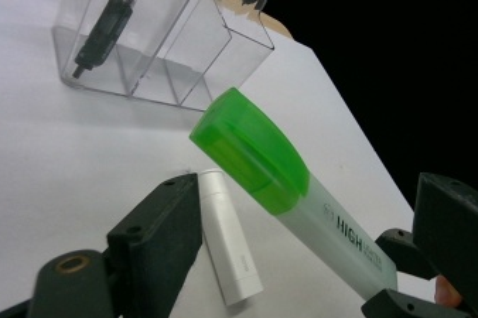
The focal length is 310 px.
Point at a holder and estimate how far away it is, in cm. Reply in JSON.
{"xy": [164, 53], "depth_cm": 20.7}
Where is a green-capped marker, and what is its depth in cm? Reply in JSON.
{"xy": [235, 134], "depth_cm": 8.2}
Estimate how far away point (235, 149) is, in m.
0.084
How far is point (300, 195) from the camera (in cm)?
10.3
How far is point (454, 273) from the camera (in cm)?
8.3
